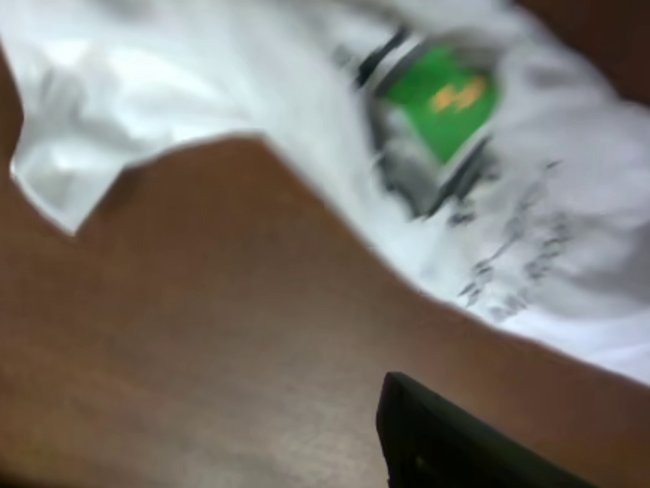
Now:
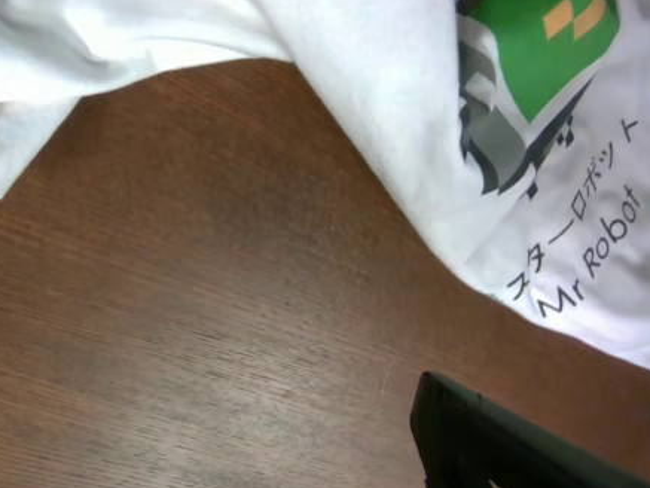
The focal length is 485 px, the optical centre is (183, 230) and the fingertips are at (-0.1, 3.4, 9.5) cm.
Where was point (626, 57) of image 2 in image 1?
[525, 117]
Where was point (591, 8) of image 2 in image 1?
[468, 89]
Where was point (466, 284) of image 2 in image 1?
[427, 292]
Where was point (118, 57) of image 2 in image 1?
[148, 137]
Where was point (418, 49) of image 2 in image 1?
[338, 125]
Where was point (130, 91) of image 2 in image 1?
[157, 162]
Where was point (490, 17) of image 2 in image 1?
[397, 97]
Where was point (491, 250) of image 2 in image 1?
[443, 266]
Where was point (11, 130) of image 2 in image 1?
[81, 188]
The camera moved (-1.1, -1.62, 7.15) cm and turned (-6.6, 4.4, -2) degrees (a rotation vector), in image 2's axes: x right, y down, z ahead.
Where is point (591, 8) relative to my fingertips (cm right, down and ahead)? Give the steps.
Match in image 1: (468, 89)
Lens distortion: small
Corrected for the turn = (468, 89) rotated by (6.6, -4.4, 2) degrees = (435, 43)
Shift in x = 435 - 591 = -156 px
Pixels from centre = 435 - 183 = 252 px
Depth = (focal length * move right - pixels from centre * move ahead) / shift = (485 * (-1.1) - 252 * 7.15) / (-156) = (-533.5 - 1801.8) / (-156) = -2335.3 / (-156) = 15.0 cm
Right of the camera ~ 12.8 cm
Down from the camera ~ -6.9 cm
Offset = (right, down, depth) - fingertips = (12.8, -6.9, 15.0) - (-0.1, 3.4, 9.5) = (12.9, -10.3, 5.5) cm
Between the fingers? no
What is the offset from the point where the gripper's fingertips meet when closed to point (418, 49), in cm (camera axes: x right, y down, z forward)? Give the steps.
Match in image 1: (338, 125)
Lens distortion: small
Corrected for the turn = (338, 125) rotated by (6.6, -4.4, 2) degrees = (307, 73)
Shift in x = 307 - 418 = -111 px
Pixels from centre = 307 - 183 = 124 px
Depth = (focal length * move right - pixels from centre * move ahead) / shift = (485 * (-1.1) - 124 * 7.15) / (-111) = (-533.5 - 886.6) / (-111) = -1420.1 / (-111) = 12.8 cm
Right of the camera = (x - centre x) * depth / focal length = (418 - 183) * 12.8 / 485 = 6.2 cm
Down from the camera = (y - centre y) * depth / focal length = (49 - 230) * 12.8 / 485 = -4.8 cm
Offset = (right, down, depth) - fingertips = (6.2, -4.8, 12.8) - (-0.1, 3.4, 9.5) = (6.3, -8.2, 3.3) cm
Between the fingers? no
